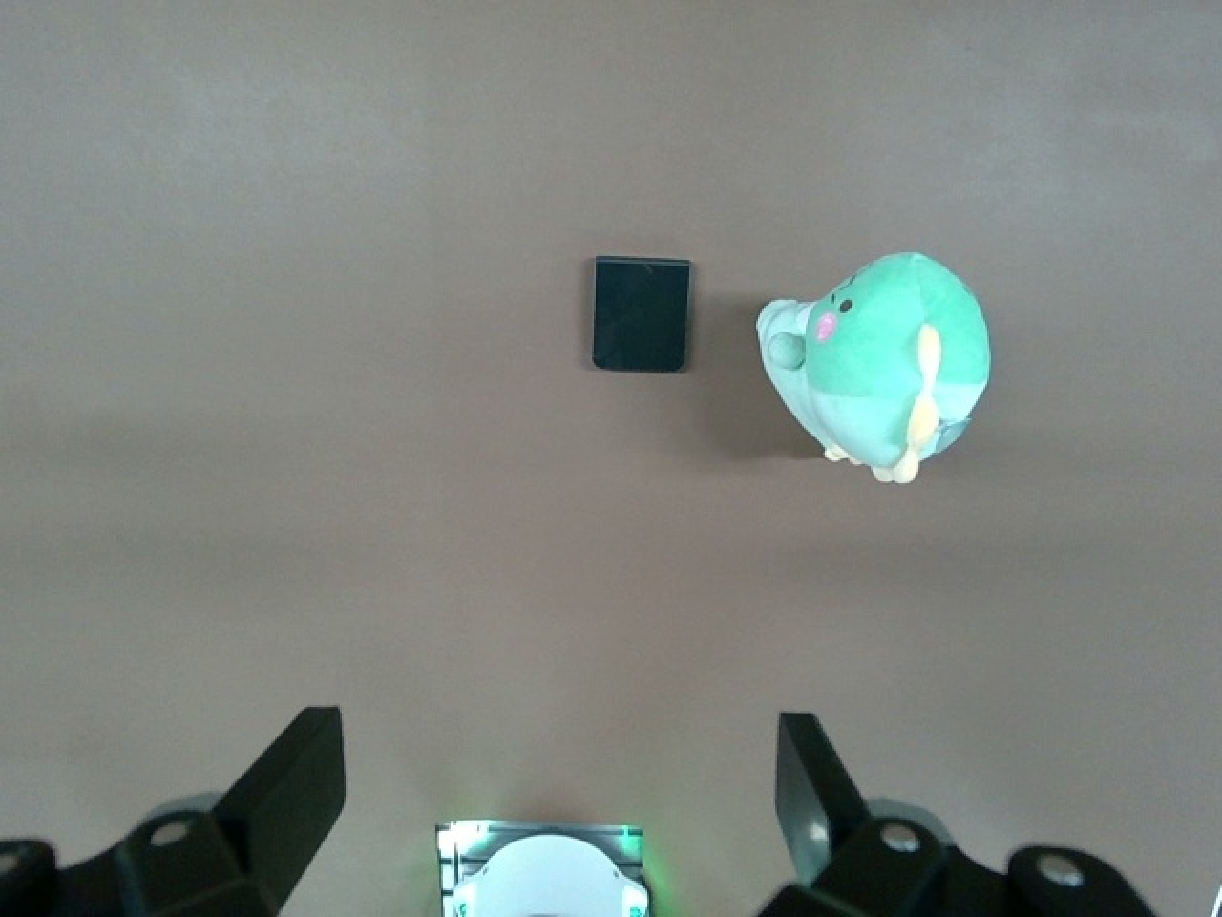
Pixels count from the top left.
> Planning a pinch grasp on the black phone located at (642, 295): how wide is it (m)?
0.072 metres
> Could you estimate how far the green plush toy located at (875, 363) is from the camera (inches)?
16.1 inches
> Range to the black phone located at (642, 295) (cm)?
56.6 centimetres
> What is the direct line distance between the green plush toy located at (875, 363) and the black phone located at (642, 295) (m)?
0.213 metres
